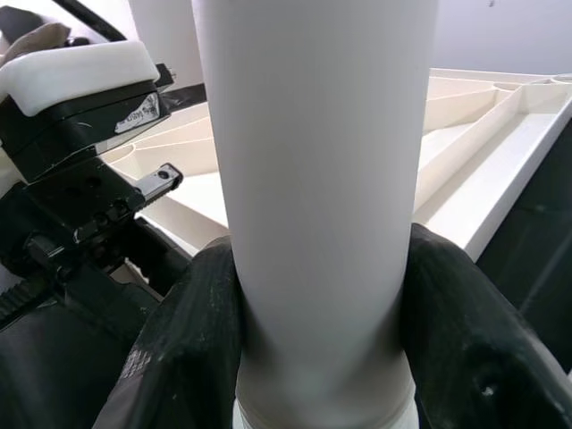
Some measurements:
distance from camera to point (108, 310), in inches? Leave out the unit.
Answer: 4.7
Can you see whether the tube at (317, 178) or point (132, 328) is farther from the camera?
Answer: point (132, 328)
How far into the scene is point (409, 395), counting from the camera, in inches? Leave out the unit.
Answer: 2.9
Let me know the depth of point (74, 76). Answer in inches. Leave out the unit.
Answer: 3.6
